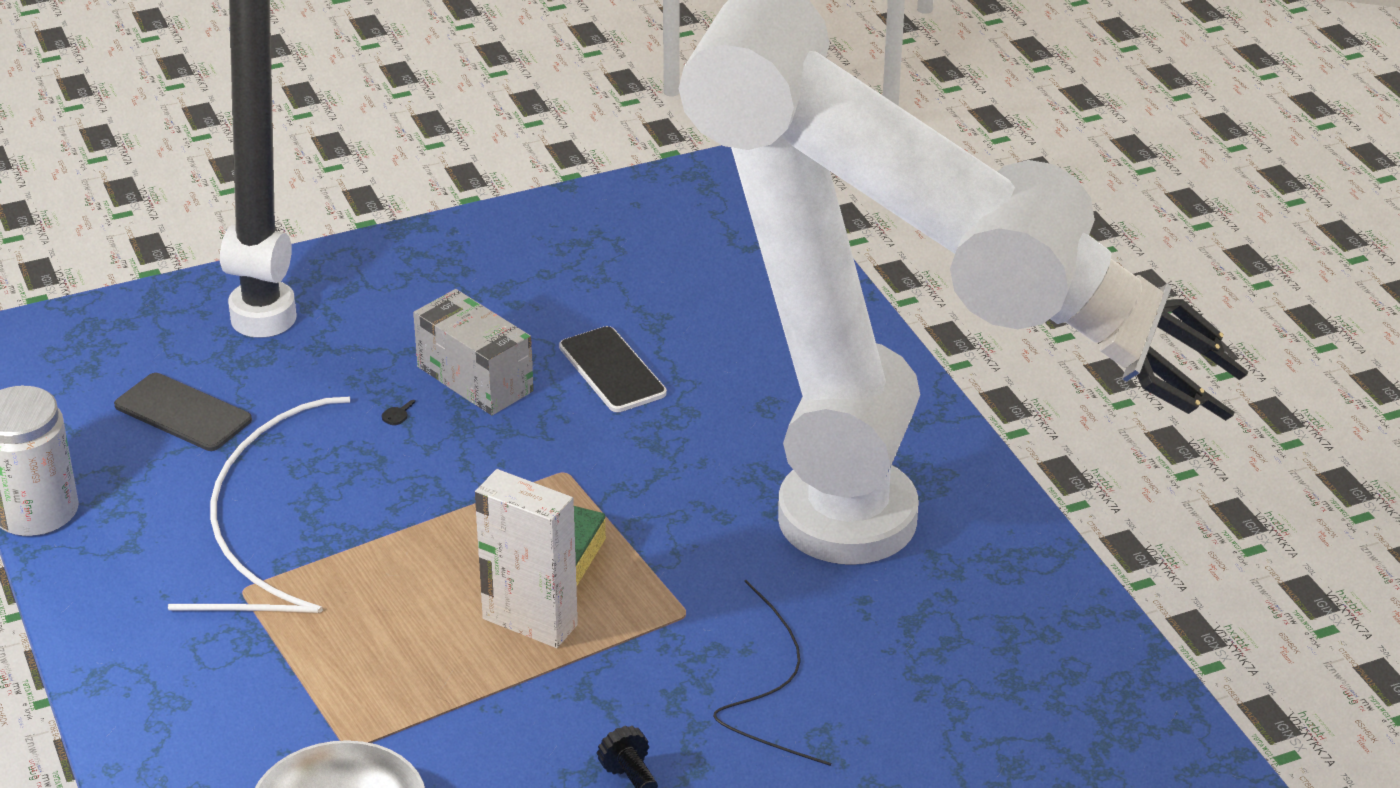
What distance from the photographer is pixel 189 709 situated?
253.3 cm

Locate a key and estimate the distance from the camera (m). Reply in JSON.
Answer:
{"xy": [396, 414], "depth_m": 2.885}

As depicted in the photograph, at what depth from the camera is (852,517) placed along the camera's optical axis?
106.15 inches

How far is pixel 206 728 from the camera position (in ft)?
8.245

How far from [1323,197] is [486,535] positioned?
7.212ft

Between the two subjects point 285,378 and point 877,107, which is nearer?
point 877,107

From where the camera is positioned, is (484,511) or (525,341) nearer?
(484,511)

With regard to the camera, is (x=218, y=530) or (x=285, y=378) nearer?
(x=218, y=530)

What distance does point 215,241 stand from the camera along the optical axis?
13.830 feet

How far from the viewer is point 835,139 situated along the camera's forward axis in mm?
2421

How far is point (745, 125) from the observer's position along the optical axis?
95.58 inches

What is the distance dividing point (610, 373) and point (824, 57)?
23.70 inches

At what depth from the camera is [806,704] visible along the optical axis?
254.1 centimetres

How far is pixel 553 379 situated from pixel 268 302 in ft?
1.107

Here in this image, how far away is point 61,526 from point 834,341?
827mm

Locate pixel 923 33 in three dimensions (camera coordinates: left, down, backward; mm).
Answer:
(-398, -642, -4736)

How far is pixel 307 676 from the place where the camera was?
2.565 m

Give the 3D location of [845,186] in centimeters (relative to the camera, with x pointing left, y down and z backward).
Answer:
(-23.8, -33.9, -434.6)
